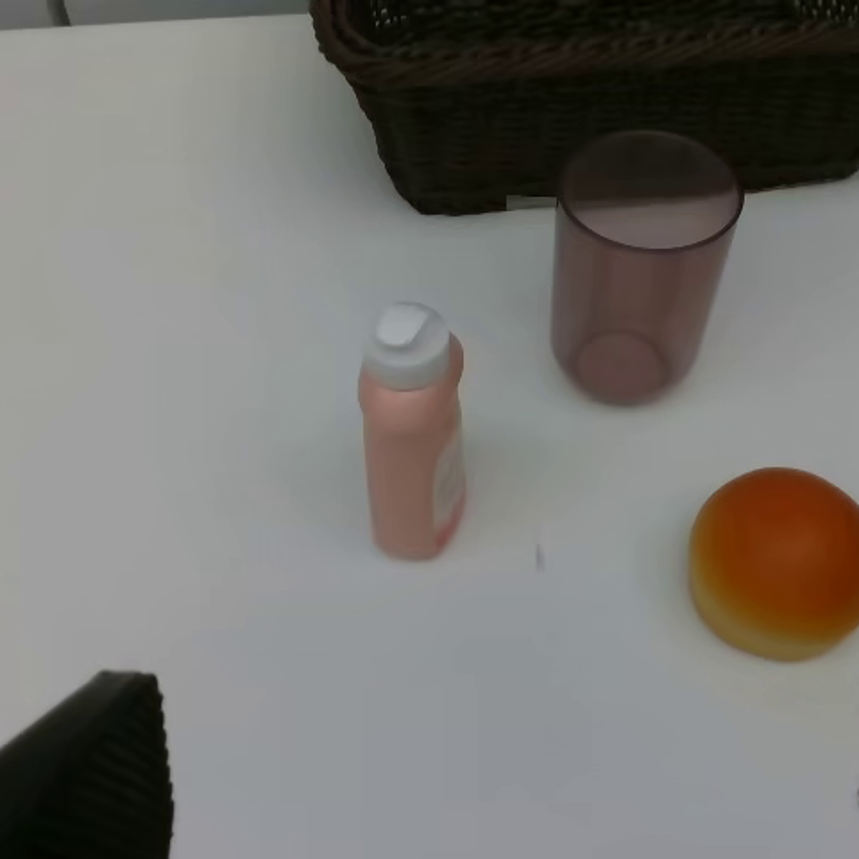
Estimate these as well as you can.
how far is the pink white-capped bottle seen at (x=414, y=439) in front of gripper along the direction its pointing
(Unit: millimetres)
Still 222 mm.
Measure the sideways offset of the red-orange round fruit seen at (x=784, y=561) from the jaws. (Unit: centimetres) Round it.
10 cm to the right, more or less.
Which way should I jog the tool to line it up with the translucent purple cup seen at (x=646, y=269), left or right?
Hmm, right.
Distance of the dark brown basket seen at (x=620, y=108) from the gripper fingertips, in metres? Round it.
0.40 m.
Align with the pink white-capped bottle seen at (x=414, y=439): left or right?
Left for the pink white-capped bottle seen at (x=414, y=439).
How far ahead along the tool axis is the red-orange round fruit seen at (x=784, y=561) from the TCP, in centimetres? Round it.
Approximately 22 cm.
